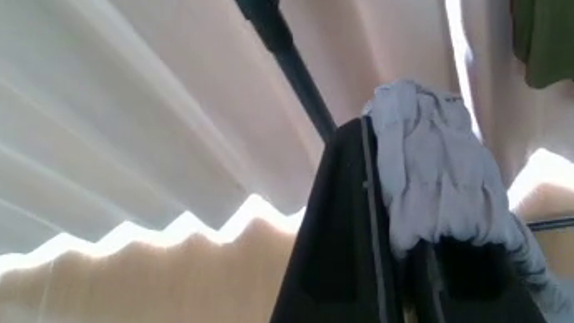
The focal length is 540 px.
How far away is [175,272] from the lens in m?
1.361

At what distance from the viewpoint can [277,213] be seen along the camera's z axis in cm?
131.2

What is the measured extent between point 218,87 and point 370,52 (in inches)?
9.70

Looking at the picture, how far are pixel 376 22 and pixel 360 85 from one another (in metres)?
0.167

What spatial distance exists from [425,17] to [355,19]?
11.6 cm

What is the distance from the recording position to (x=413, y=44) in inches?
29.90

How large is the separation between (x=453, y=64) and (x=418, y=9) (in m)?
0.115

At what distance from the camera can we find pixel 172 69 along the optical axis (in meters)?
0.785

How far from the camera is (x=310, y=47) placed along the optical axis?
785 mm

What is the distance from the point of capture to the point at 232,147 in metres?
0.993

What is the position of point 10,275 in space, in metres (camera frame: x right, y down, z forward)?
(-0.768, 0.318, 1.565)

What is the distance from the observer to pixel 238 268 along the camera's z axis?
1.294 m

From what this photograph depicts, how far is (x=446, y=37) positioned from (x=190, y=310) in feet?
2.962

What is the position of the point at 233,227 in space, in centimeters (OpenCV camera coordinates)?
(-13.0, 16.1, 134.6)

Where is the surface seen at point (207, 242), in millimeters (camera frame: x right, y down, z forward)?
(-197, 200, 1358)

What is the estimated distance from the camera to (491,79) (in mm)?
743

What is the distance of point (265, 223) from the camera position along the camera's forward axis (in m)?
1.316

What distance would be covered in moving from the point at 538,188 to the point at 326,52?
58.5 centimetres
